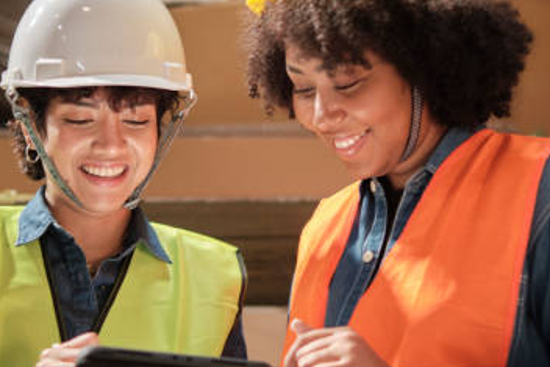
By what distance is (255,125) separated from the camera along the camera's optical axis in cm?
332

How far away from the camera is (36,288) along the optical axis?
6.20 ft

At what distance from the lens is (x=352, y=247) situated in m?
1.89

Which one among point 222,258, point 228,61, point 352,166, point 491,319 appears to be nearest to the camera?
point 491,319

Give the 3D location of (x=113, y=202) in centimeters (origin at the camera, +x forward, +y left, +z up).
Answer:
(195, 34, -4)

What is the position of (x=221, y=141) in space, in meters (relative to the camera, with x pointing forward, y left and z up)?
(3.15, 0.18, 0.14)

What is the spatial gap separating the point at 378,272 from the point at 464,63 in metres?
0.44

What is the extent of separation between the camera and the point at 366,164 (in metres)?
1.80

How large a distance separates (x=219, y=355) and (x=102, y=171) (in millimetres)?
487

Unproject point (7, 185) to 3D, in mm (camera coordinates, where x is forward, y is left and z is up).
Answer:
(3137, 909, -5)

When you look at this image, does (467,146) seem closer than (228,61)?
Yes

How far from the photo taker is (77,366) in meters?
1.48

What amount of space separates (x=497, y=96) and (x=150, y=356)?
2.90 ft

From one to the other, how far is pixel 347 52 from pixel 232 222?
1.29 meters

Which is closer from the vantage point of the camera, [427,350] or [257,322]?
[427,350]

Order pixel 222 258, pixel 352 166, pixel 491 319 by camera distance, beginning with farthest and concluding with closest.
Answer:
pixel 222 258
pixel 352 166
pixel 491 319

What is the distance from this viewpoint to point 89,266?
202 cm

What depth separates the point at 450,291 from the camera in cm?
159

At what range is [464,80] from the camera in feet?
5.86

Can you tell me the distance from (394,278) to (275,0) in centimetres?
63

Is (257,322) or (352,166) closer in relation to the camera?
(352,166)

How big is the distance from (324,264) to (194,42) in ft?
5.82

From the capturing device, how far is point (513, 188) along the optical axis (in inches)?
63.8
